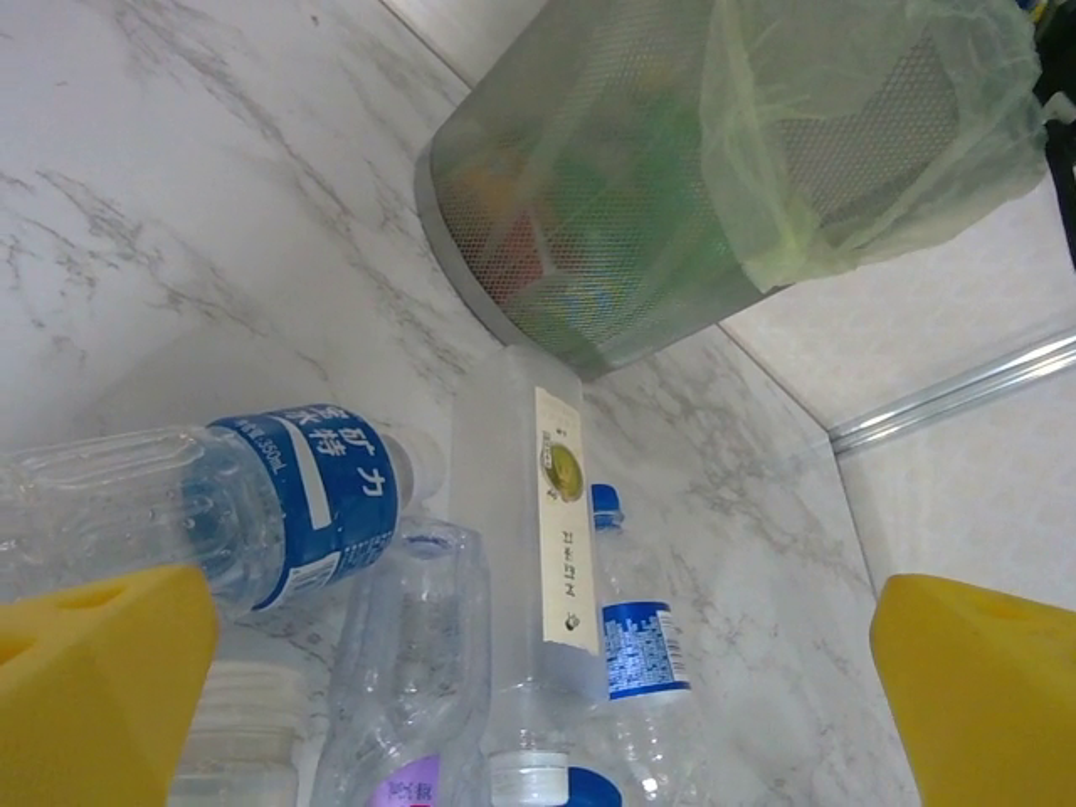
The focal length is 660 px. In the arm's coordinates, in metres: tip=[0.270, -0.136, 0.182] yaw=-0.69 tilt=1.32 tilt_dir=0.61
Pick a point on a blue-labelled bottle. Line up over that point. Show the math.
Blue-labelled bottle: at (305, 496)
Where the gripper would land: (105, 759)
Offset right in the picture ≈ 0.009 m
Offset up in the picture ≈ 0.066 m
Picture right, in the arm's axes = (cos(yaw), sin(yaw)) = (cos(-0.69), sin(-0.69)) = (0.771, -0.637)
Picture up, in the arm's axes = (-sin(yaw), cos(yaw)) = (0.637, 0.771)
Move = offset right · picture right + offset up · picture up = 0.009 · (0.771, -0.637) + 0.066 · (0.637, 0.771) = (0.049, 0.045) m
New position = tip + move = (0.270, -0.136) + (0.049, 0.045) = (0.319, -0.091) m
Distance to move = √(0.049² + 0.045²) = 0.067 m
Already lined up (within 0.02 m)? 0.067 ≥ 0.02, so no
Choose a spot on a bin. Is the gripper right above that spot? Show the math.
Bin: at (673, 184)
Where the gripper would land: (105, 759)
Offset right in the picture ≈ 0.108 m
Offset up in the picture ≈ 0.252 m
Picture right, in the arm's axes = (cos(yaw), sin(yaw)) = (cos(-0.69), sin(-0.69)) = (0.771, -0.637)
Picture up, in the arm's axes = (-sin(yaw), cos(yaw)) = (0.637, 0.771)
Move = offset right · picture right + offset up · picture up = 0.108 · (0.771, -0.637) + 0.252 · (0.637, 0.771) = (0.244, 0.125) m
New position = tip + move = (0.270, -0.136) + (0.244, 0.125) = (0.514, -0.011) m
Distance to move = √(0.244² + 0.125²) = 0.274 m
Lined up (within 0.02 m)? 0.274 ≥ 0.02, so no
